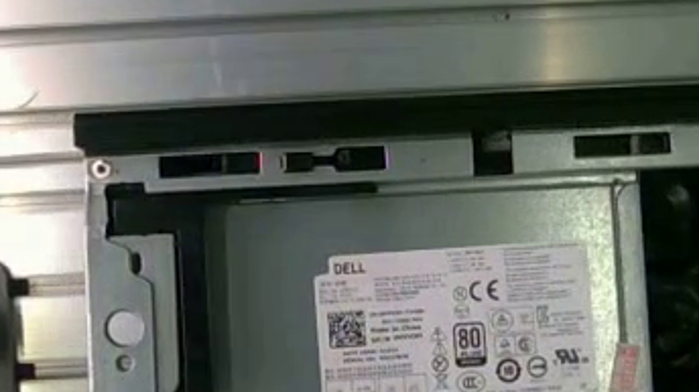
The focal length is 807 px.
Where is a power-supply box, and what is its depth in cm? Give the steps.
Position in the image: (449, 327)
Opposite edges: (211, 339), (645, 310)
Apparent size = sqrt((645 - 211)**2 + (339 - 310)**2) = 435 px
True size ~ 12.1 cm
Distance from the camera = focal length * true size / apparent size = 807 * 12.1 / 435 = 22.4 cm
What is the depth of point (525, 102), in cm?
21.5
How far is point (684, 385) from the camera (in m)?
0.355
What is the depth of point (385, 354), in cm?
22.3
